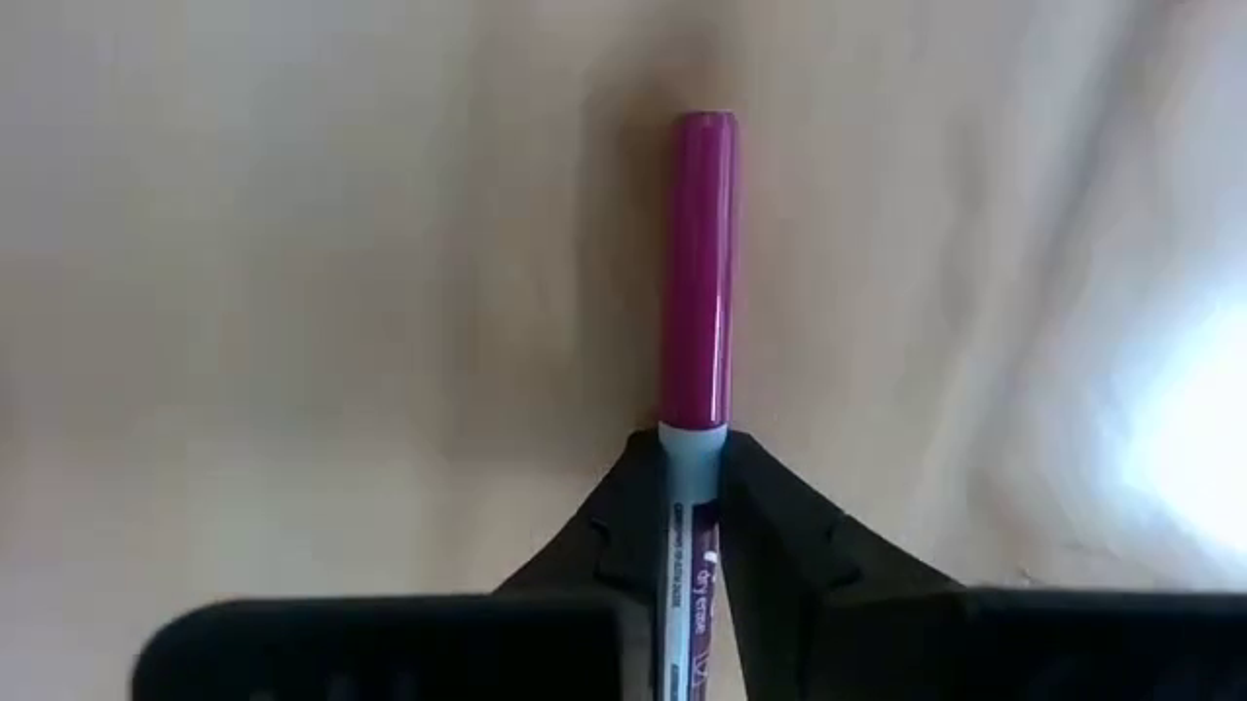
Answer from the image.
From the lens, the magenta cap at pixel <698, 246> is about 9 centimetres away.
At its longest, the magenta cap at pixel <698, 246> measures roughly 5 centimetres.
